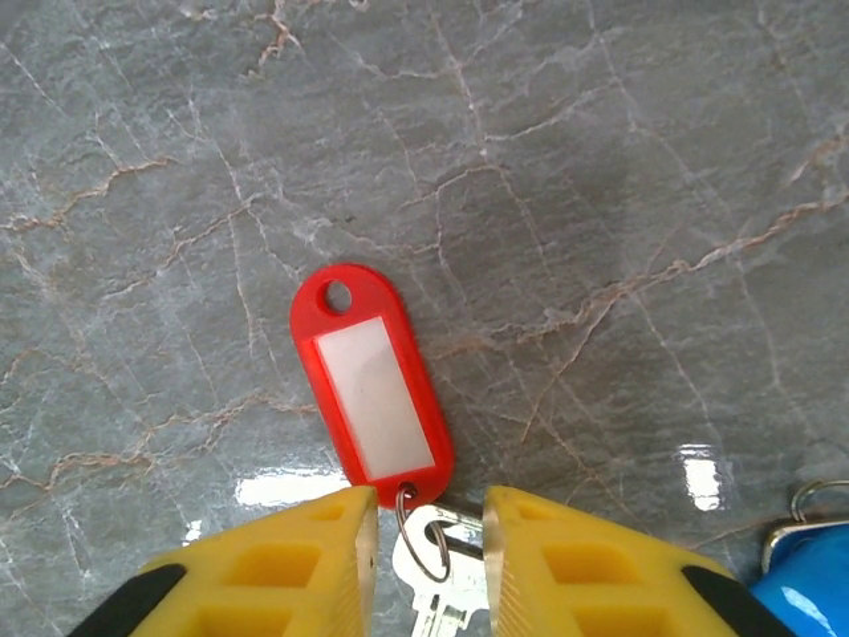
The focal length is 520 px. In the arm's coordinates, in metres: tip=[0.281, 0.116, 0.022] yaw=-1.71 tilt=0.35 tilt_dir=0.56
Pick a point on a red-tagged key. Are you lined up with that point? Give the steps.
Red-tagged key: at (377, 390)
Where the gripper would land: (439, 490)
Error right in the picture ≈ -0.011 m
Error up in the picture ≈ 0.020 m
Picture right, in the arm's axes = (cos(yaw), sin(yaw)) = (cos(-1.71), sin(-1.71)) = (-0.139, -0.990)
Picture up, in the arm's axes = (-sin(yaw), cos(yaw)) = (0.990, -0.139)
Move = error right × picture right + error up × picture up = -0.011 × (-0.139, -0.990) + 0.020 × (0.990, -0.139) = (0.021, 0.008) m
Goal = tip + move = (0.281, 0.116) + (0.021, 0.008) = (0.302, 0.124) m
Length of the move = √(0.021² + 0.008²) = 0.022 m
Lined up (within 0.02 m)? 0.022 ≥ 0.02, so no
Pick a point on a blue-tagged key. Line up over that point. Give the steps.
Blue-tagged key: at (804, 583)
Where the gripper would land: (439, 490)
Error right in the picture ≈ 0.063 m
Error up in the picture ≈ -0.007 m
Picture right, in the arm's axes = (cos(yaw), sin(yaw)) = (cos(-1.71), sin(-1.71)) = (-0.139, -0.990)
Picture up, in the arm's axes = (-sin(yaw), cos(yaw)) = (0.990, -0.139)
Move = error right × picture right + error up × picture up = 0.063 × (-0.139, -0.990) + (-0.007) × (0.990, -0.139) = (-0.016, -0.061) m
Goal = tip + move = (0.281, 0.116) + (-0.016, -0.061) = (0.265, 0.055) m
Length of the move = √((-0.016)² + (-0.061)²) = 0.063 m
Lined up before moving (within 0.02 m)? 0.063 ≥ 0.02, so no
